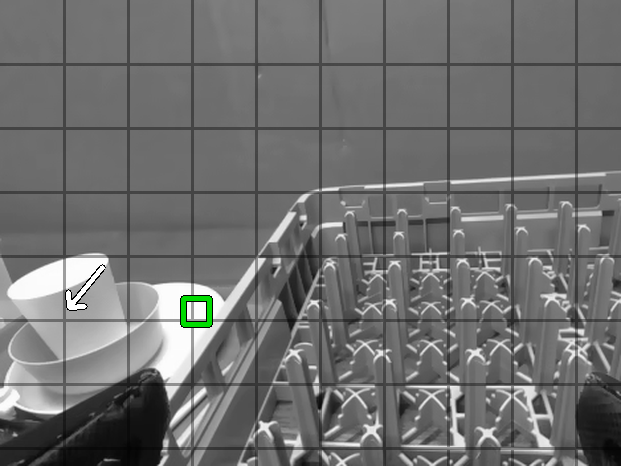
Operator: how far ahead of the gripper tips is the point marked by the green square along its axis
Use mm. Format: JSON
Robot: {"result_mm": 289}
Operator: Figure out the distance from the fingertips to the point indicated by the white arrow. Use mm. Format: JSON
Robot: {"result_mm": 360}
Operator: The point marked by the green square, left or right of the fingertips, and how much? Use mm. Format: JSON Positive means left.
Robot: {"left_mm": 178}
